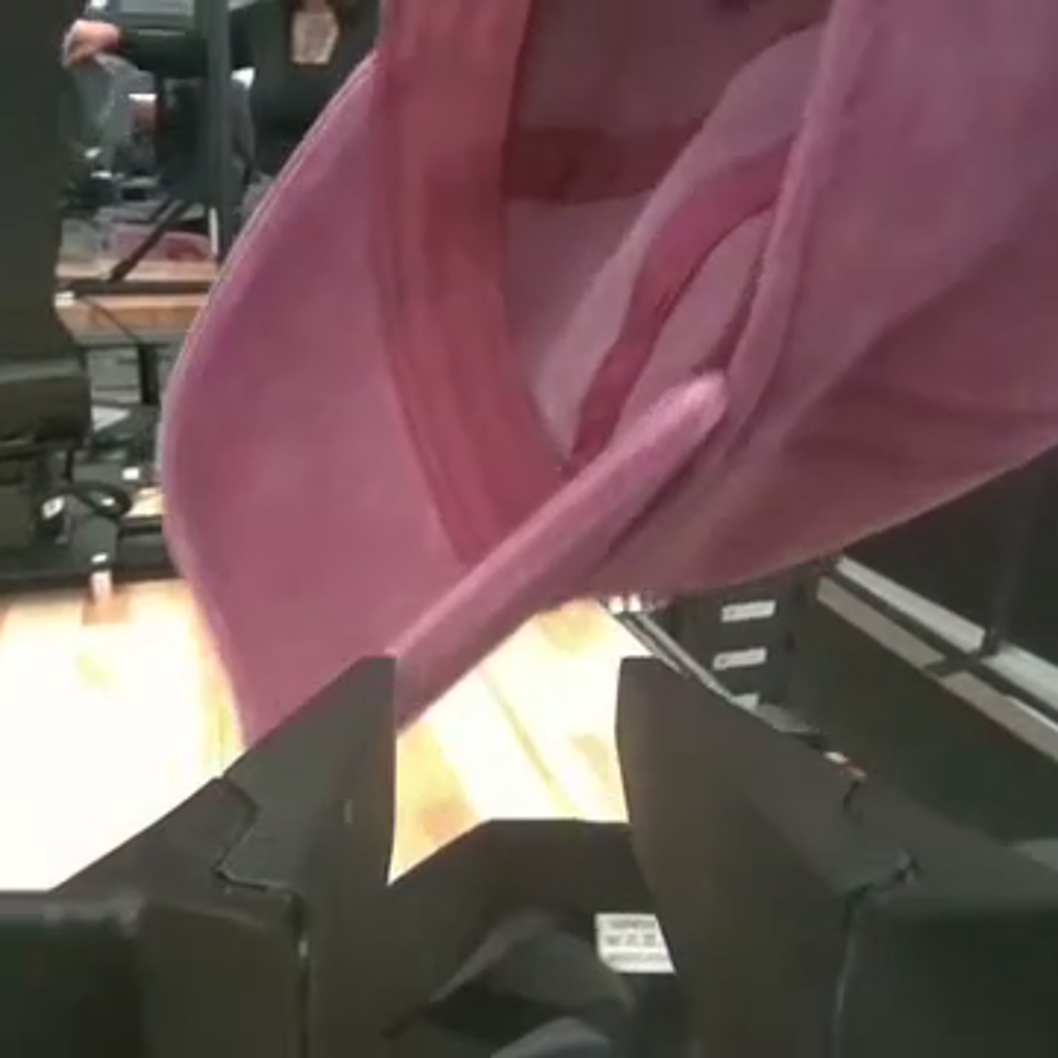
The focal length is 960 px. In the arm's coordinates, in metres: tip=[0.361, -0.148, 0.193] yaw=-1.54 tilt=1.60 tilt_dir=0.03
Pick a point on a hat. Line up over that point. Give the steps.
Hat: at (495, 383)
Going straight down, the gripper lands at: (514, 704)
Gap right in the image: about 0.000 m
Gap up in the image: about 0.029 m
Image right, in the arm's axes = (cos(yaw), sin(yaw)) = (cos(-1.54), sin(-1.54)) = (0.031, -1.000)
Image up, in the arm's axes = (-sin(yaw), cos(yaw)) = (1.000, 0.031)
Move = gap right * image right + gap up * image up = 0.000 * (0.031, -1.000) + 0.029 * (1.000, 0.031) = (0.029, 0.001) m
New position = tip + move = (0.361, -0.148) + (0.029, 0.001) = (0.390, -0.147) m
Length of the move = sqrt(0.029^2 + 0.001^2) = 0.029 m
Lined up before moving (within 0.02 m)? 0.029 >= 0.02, so no
